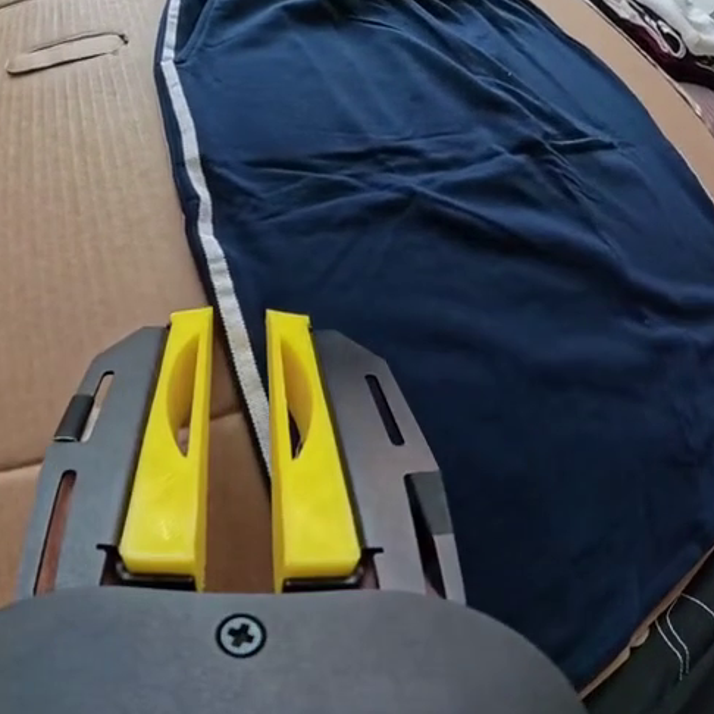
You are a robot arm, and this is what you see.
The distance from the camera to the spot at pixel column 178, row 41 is 25.9 cm.
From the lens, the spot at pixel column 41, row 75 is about 22.9 cm away.
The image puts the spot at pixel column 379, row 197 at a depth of 25.9 cm.
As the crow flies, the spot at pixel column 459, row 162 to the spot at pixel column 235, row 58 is 19.7 cm.
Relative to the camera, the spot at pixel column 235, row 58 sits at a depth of 27.4 cm.
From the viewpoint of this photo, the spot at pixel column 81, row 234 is 20.0 cm away.
